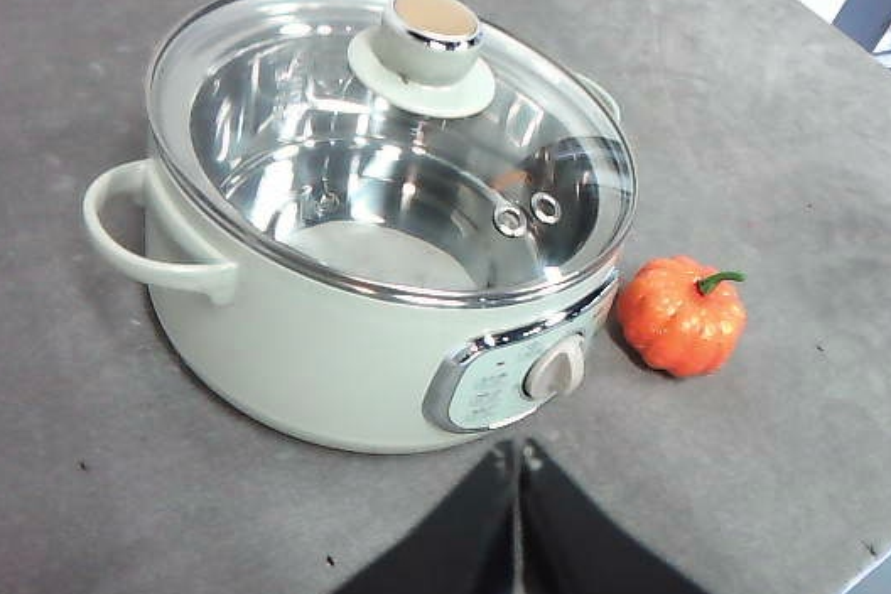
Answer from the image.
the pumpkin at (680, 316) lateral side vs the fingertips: right
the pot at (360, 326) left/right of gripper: left
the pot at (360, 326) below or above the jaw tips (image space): above
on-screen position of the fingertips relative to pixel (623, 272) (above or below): below
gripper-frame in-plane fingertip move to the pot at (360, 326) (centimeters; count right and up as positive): [-6, -4]
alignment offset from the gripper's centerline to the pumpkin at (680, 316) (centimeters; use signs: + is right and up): [10, -10]
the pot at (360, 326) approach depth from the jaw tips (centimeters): 17
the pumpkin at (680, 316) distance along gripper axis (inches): 13
